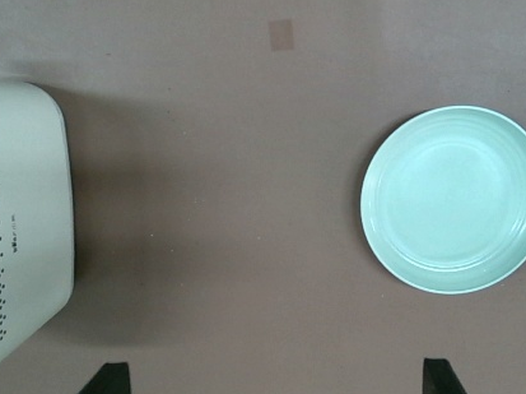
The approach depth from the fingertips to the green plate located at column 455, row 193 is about 362 millimeters.
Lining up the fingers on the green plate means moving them 162 millimeters to the right and 22 millimeters up.
